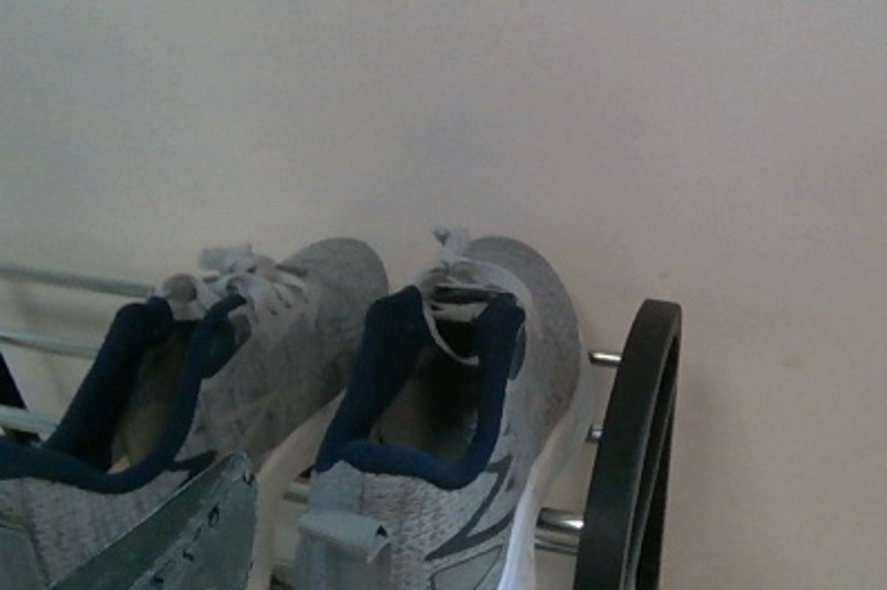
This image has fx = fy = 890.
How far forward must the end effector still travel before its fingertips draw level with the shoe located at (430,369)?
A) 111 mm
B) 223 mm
B
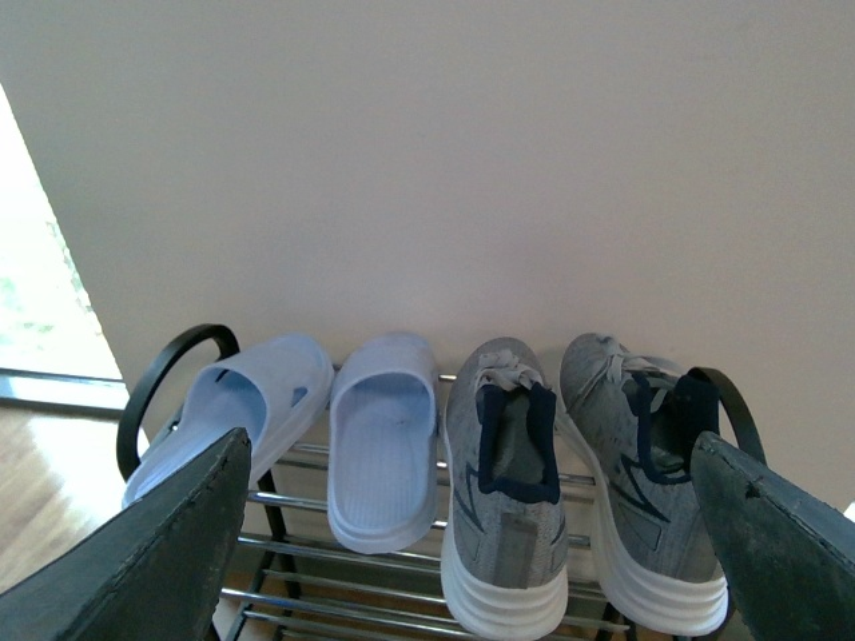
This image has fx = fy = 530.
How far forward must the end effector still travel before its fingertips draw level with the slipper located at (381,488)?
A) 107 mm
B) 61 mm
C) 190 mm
C
